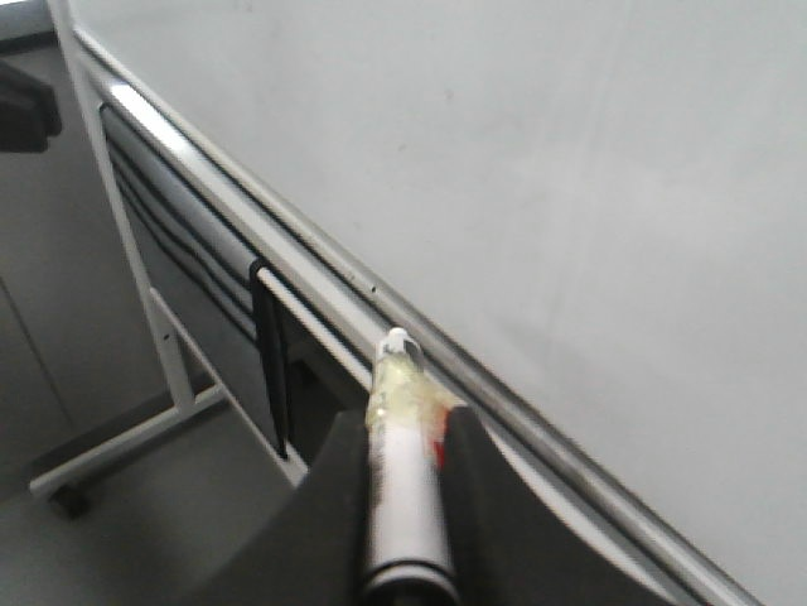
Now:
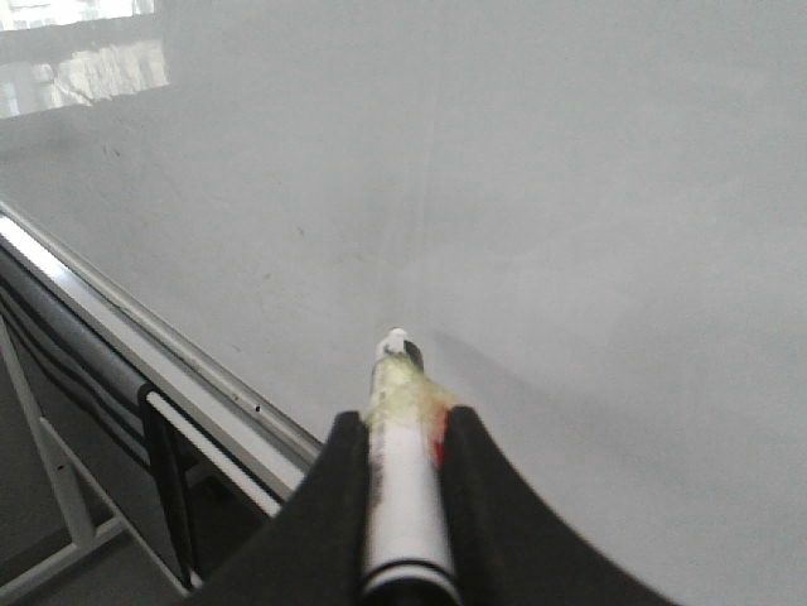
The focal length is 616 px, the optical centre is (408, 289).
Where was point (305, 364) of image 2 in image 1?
[433, 244]
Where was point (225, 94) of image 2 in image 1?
out of view
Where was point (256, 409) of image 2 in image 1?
[372, 290]
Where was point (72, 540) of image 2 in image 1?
[174, 404]
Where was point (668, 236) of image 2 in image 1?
out of view
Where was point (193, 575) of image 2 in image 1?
[288, 445]
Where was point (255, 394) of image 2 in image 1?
[372, 274]
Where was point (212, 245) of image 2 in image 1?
[342, 112]
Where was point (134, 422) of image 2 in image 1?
[244, 296]
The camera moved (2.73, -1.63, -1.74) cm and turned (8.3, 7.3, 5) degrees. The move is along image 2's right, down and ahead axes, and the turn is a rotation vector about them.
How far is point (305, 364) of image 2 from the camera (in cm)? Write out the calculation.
In image 1: (433, 244)
Lens distortion: small
Without the rotation = (433, 244) rotated by (-8.3, -7.3, -5) degrees = (354, 335)
Parallax in x = 354 - 305 = 49 px
Pixels from centre = 354 - 408 = -54 px
Depth = (focal length · move right - pixels from centre · move ahead) / parallax = (616 · 2.73 - (-54) · (-1.74)) / 49 = (1681.68 - 93.96) / 49 = 1587.72 / 49 = 32.4 cm
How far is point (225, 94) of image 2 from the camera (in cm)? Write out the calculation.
In image 1: out of view, so can't triangulate
Depth by eye ≈ 28.3 cm
